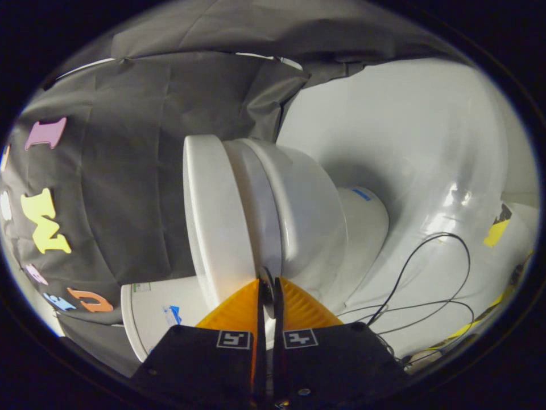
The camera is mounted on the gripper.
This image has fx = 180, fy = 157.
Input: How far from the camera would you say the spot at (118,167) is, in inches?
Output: 22.6 inches
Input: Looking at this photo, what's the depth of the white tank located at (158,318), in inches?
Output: 12.9 inches
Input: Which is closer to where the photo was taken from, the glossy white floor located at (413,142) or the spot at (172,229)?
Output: The glossy white floor located at (413,142)
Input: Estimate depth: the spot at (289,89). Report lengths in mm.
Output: 645 millimeters
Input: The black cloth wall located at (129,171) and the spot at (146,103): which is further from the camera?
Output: The black cloth wall located at (129,171)
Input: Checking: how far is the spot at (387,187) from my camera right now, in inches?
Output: 12.7 inches
